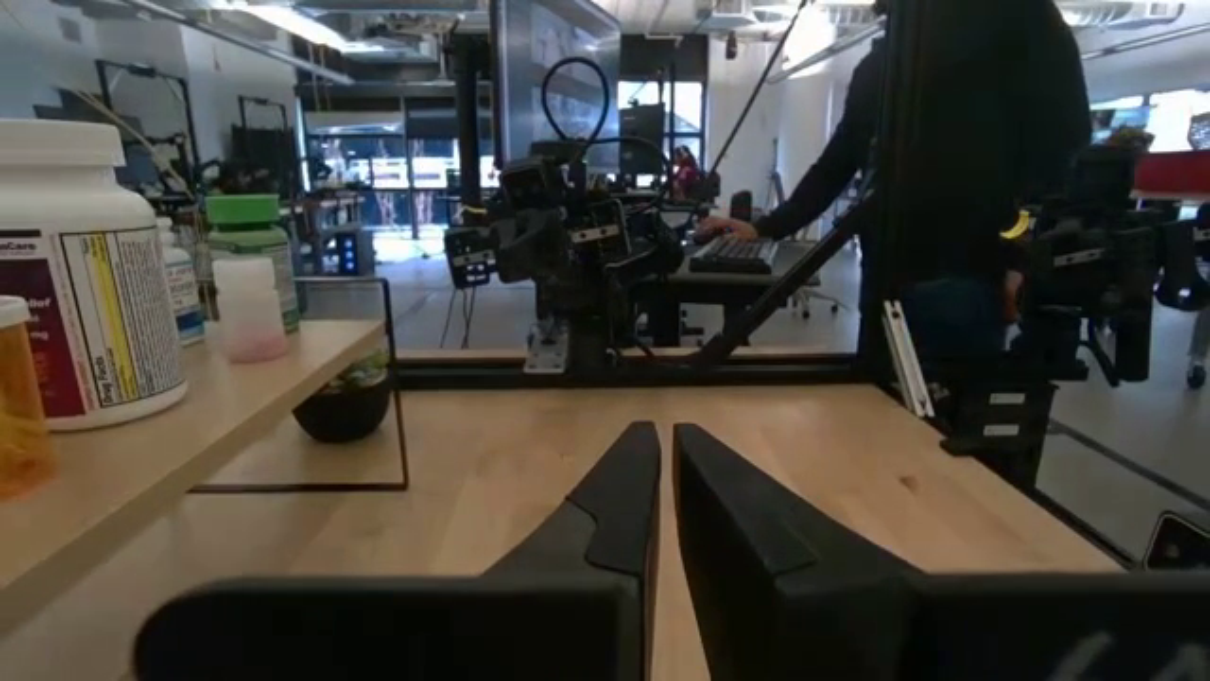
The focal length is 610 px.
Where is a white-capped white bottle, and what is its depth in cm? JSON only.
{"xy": [250, 303], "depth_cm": 37.6}
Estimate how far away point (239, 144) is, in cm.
455.8
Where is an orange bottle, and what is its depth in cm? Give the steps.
Location: (27, 454)
Endpoints: (27, 305), (27, 488)
Apparent size = 488 - 305 = 183 px
Actual size: about 6.6 cm
Depth = focal length * actual size / apparent size = 610 * 6.6 / 183 = 22.0 cm
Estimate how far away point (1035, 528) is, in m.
0.451
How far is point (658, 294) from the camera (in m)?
1.208
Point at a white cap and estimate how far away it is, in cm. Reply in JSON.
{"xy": [40, 142], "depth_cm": 24.1}
